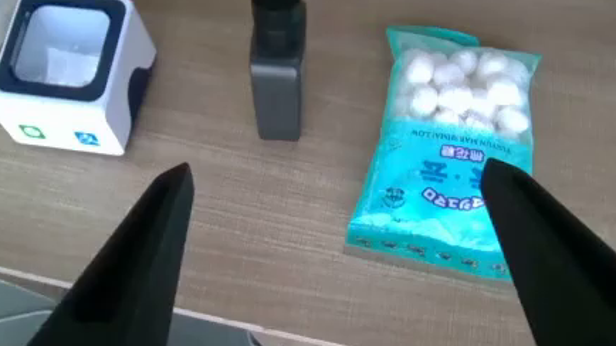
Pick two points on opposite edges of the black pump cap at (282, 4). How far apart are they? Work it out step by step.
Physical size: about 2.9 cm
Opposite edges: (253, 7), (301, 3)
Size in pixels = sqrt((301 - 253)^2 + (7 - 3)^2) = 48 px
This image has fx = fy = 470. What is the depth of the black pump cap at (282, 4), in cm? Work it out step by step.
Distance = focal length * physical size / size in pixels = 470 * 2.9 / 48 = 28.4 cm
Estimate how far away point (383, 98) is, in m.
0.420
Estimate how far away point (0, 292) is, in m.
1.123
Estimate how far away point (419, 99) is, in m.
0.376
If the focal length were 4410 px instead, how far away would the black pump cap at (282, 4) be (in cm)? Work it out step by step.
Distance = focal length * physical size / size in pixels = 4410 * 2.9 / 48 = 266.4 cm
